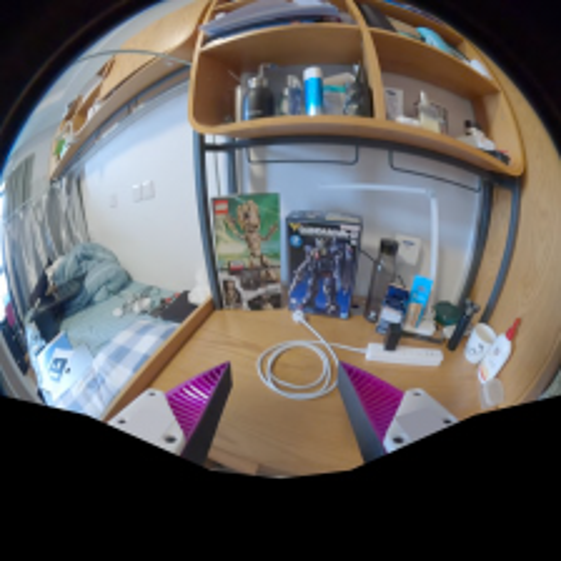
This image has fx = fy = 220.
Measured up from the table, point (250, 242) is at 22.6 centimetres.
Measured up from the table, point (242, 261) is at 16.7 centimetres.
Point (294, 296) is 6.0 centimetres above the table.
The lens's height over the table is 43.2 centimetres.
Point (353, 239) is 25.9 centimetres above the table.
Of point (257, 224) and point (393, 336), point (257, 224) is higher.
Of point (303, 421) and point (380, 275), point (380, 275) is higher.
